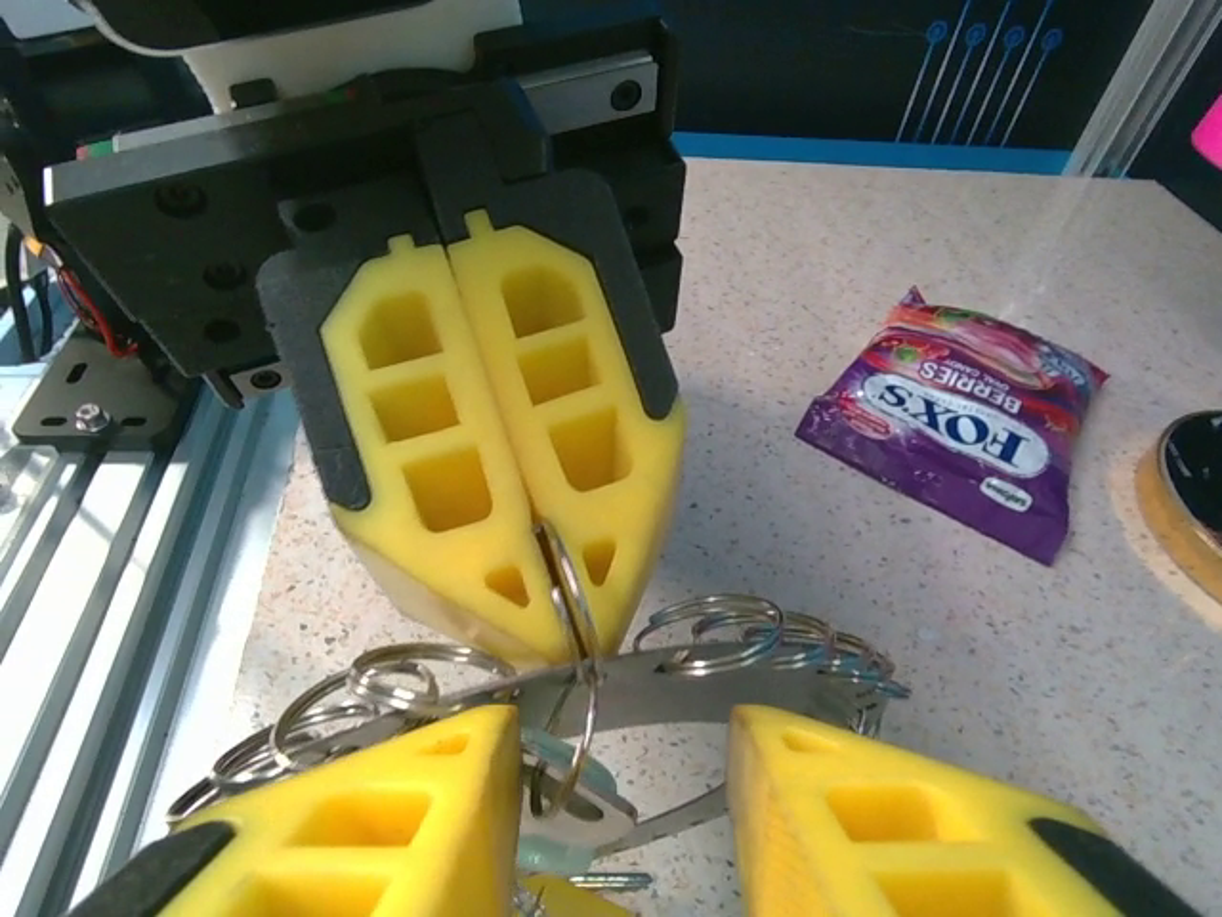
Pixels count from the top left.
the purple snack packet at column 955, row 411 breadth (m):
0.120
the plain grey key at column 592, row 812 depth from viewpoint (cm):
10.6
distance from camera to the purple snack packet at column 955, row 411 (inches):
15.3
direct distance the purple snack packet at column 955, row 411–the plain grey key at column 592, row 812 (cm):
34.3
